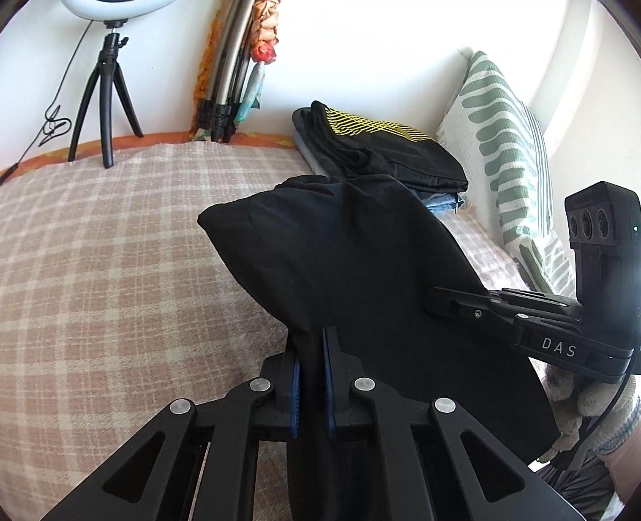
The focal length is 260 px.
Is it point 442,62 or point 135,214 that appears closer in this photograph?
point 135,214

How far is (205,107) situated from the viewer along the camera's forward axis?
336 millimetres

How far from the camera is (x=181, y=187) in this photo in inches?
10.47

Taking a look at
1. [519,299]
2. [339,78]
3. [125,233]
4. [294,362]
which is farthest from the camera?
[339,78]

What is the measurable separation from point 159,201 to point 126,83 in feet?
0.89

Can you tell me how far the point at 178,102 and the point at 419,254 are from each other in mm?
450

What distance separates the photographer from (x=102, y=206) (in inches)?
8.06

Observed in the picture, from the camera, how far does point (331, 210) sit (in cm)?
15.0

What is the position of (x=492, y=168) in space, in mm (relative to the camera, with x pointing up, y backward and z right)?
(227, -509, 423)

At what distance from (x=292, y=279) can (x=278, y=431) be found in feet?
0.23

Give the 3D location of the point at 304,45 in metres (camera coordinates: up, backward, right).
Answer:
(0.395, -0.354, -0.025)

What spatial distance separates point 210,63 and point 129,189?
249 millimetres

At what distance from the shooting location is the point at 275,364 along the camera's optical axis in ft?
0.30

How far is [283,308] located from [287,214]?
5.2 centimetres

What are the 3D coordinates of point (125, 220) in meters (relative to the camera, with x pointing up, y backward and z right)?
(0.042, -0.206, -0.196)

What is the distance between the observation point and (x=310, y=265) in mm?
130

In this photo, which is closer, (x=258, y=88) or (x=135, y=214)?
(x=135, y=214)

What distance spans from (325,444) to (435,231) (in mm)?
143

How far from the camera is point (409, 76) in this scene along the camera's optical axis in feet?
1.57

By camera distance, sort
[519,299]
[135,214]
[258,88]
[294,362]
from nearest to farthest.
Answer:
[294,362], [519,299], [135,214], [258,88]

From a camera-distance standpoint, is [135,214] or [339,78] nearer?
[135,214]

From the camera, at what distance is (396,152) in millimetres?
365

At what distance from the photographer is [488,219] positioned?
527 millimetres
